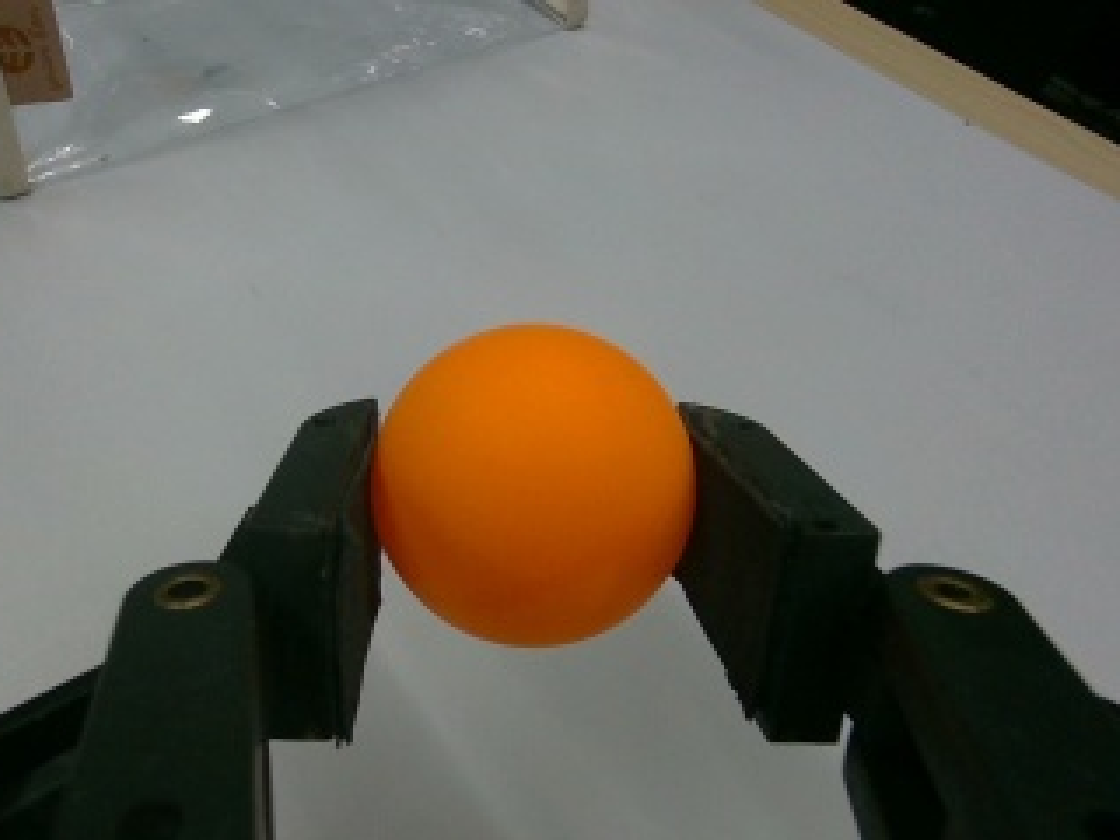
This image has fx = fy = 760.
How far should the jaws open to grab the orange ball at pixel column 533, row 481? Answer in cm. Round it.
Approximately 3 centimeters.

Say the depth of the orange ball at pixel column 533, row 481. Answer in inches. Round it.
3 inches, roughly.

